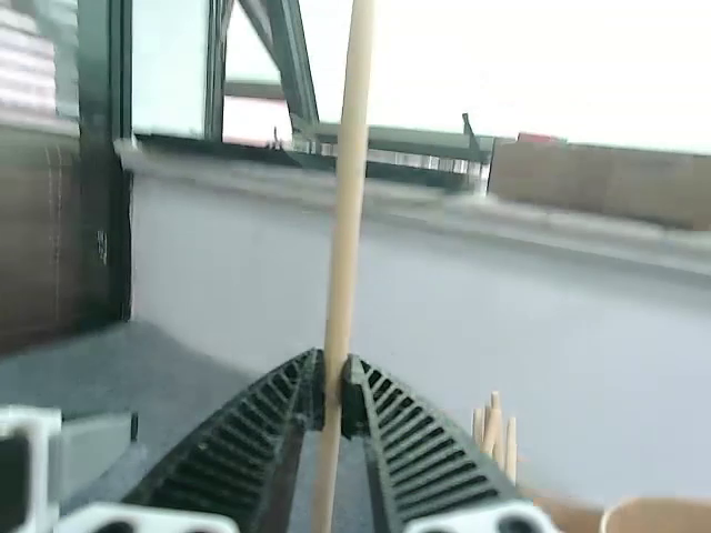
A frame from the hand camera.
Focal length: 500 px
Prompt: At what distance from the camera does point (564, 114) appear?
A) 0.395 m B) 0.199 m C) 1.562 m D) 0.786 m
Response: D) 0.786 m

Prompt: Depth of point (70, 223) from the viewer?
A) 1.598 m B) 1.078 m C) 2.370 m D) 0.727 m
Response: D) 0.727 m

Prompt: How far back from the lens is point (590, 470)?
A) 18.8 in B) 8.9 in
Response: A) 18.8 in

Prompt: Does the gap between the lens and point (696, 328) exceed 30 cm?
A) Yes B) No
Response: A) Yes

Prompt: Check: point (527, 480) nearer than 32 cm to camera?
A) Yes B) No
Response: B) No

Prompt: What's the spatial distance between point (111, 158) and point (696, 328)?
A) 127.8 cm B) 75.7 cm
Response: B) 75.7 cm

